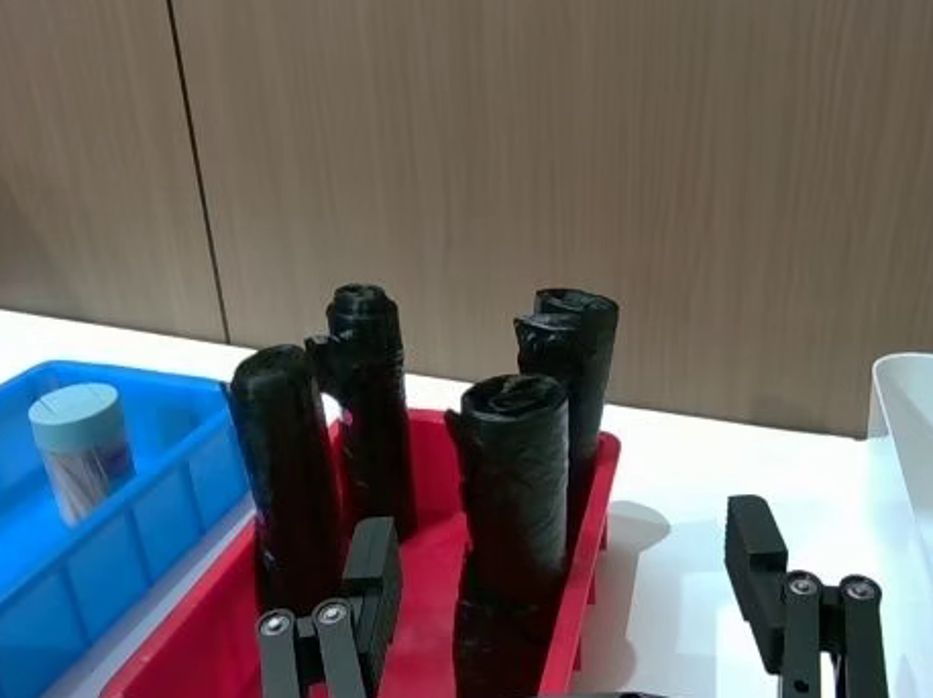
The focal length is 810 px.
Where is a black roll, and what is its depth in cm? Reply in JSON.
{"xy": [278, 416], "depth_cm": 35.9}
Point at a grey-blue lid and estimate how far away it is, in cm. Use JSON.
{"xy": [80, 416], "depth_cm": 48.0}
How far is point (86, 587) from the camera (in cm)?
41.0
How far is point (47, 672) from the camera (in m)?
0.395
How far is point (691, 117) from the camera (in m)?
0.563
